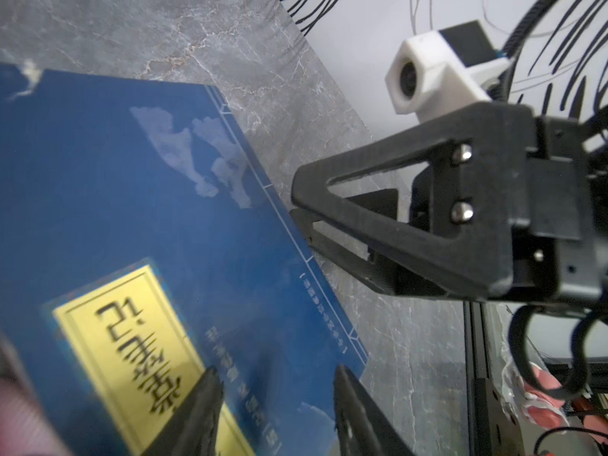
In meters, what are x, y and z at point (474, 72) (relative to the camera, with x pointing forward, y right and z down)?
(0.145, 0.089, -0.076)

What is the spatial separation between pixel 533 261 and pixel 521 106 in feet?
0.175

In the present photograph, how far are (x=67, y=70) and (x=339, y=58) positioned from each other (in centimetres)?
33.9

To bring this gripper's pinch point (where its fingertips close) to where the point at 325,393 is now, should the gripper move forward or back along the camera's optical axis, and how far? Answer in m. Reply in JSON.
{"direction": "forward", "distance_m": 0.036}

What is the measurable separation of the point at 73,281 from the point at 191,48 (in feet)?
0.527

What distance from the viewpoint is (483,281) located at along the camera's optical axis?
0.089 m

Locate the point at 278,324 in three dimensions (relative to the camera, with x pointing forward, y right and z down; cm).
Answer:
(12.3, -1.3, 4.4)

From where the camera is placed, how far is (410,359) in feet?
0.687

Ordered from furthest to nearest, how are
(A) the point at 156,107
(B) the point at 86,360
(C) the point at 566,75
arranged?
1. (C) the point at 566,75
2. (A) the point at 156,107
3. (B) the point at 86,360

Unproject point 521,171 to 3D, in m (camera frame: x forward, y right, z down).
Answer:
(0.097, 0.075, -0.018)

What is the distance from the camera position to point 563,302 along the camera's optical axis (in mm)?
93

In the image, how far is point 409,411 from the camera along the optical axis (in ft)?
0.608

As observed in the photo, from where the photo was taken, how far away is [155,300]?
0.088m

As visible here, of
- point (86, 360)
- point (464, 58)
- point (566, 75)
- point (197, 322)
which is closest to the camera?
point (86, 360)

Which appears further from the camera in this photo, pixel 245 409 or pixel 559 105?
pixel 559 105

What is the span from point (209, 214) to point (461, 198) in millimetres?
104

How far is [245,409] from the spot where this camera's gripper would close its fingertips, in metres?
0.020

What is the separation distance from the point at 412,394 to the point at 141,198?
0.215 metres

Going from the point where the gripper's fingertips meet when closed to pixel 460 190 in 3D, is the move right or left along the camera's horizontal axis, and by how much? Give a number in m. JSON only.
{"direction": "right", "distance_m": 0.067}

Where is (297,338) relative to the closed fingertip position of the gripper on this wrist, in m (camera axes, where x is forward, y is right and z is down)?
(0.035, 0.007, 0.000)

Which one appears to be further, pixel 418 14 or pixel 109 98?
pixel 418 14

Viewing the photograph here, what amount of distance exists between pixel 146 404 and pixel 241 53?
0.749ft

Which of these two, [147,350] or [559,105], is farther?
[559,105]

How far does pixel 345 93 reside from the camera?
0.384 m

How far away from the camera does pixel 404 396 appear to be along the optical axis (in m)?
0.187

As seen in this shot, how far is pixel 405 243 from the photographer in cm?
9.7

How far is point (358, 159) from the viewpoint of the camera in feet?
0.356
